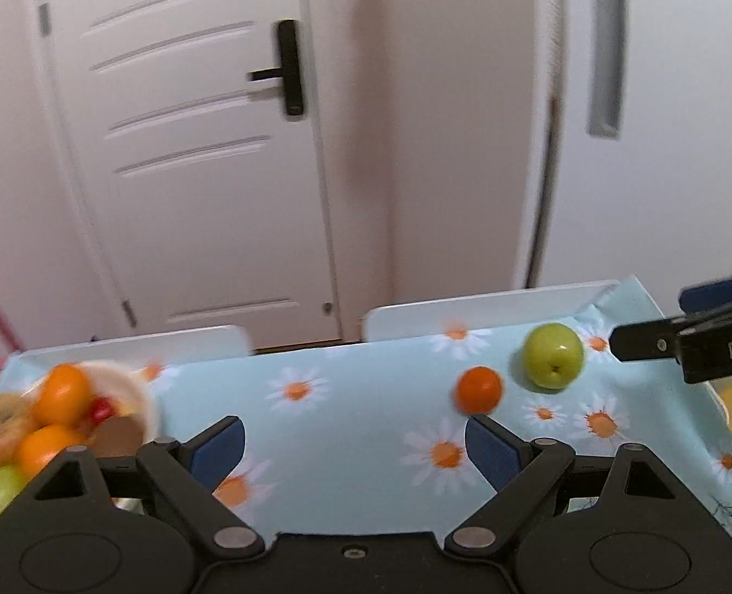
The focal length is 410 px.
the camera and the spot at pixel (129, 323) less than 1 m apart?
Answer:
No.
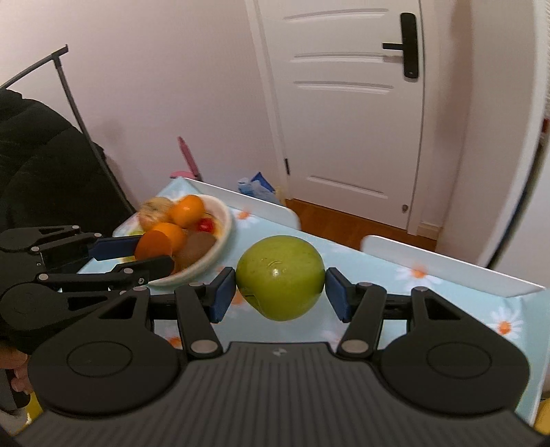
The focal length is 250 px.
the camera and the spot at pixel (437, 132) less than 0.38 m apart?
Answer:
No.
